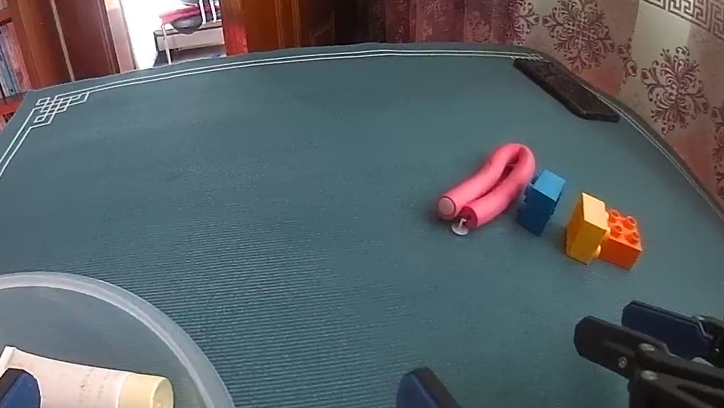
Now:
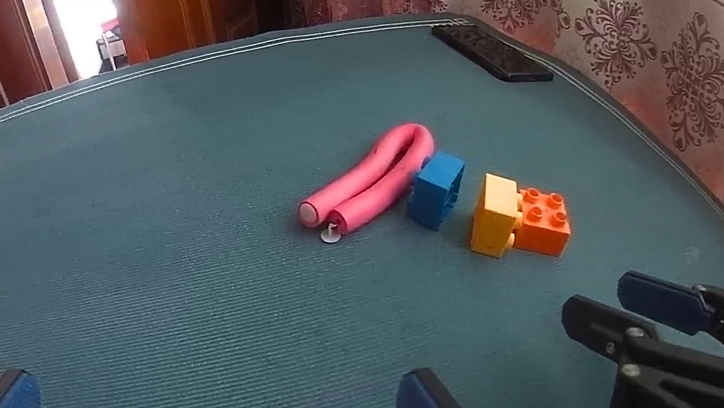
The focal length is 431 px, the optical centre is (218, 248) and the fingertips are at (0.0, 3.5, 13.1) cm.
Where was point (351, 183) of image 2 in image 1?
[476, 186]
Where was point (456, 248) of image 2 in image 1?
[555, 252]
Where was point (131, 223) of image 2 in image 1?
[274, 197]
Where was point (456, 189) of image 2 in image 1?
[557, 203]
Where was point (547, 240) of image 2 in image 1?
[624, 254]
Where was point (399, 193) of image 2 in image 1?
[511, 200]
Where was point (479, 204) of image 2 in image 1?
[575, 217]
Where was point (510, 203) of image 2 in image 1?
[601, 219]
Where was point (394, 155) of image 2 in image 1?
[504, 168]
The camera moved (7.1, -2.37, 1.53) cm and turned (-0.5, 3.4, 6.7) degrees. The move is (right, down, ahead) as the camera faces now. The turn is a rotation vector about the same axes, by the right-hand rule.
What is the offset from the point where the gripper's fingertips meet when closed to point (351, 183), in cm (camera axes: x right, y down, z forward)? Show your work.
Match in image 1: (476, 186)
Lens distortion: too large to triangulate
Depth ≈ 23.6 cm
Right of the camera ≈ 7.6 cm
Down from the camera ≈ -3.8 cm
From the fingertips = (right, down, depth) - fingertips = (7.6, -3.8, 23.6) - (0.0, 3.5, 13.1) = (7.6, -7.3, 10.5) cm
Would closing now pinch that exact spot? no
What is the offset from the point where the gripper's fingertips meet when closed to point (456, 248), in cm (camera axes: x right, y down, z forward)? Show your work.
Match in image 1: (555, 252)
Lens distortion: too large to triangulate
Depth ≈ 21.0 cm
Right of the camera ≈ 13.0 cm
Down from the camera ≈ 0.0 cm
From the fingertips = (right, down, depth) - fingertips = (13.0, 0.0, 21.0) - (0.0, 3.5, 13.1) = (13.0, -3.5, 7.9) cm
Would closing now pinch that exact spot? no
